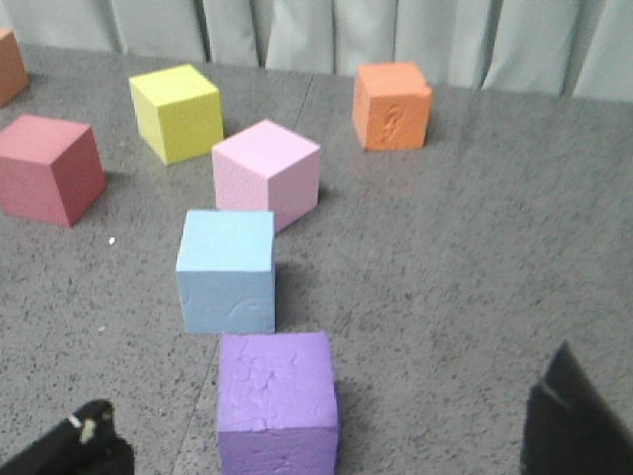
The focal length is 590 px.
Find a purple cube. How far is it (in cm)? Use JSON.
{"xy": [279, 412], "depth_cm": 28.7}
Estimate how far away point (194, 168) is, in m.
0.542
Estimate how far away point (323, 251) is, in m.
0.464
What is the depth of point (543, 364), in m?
0.388
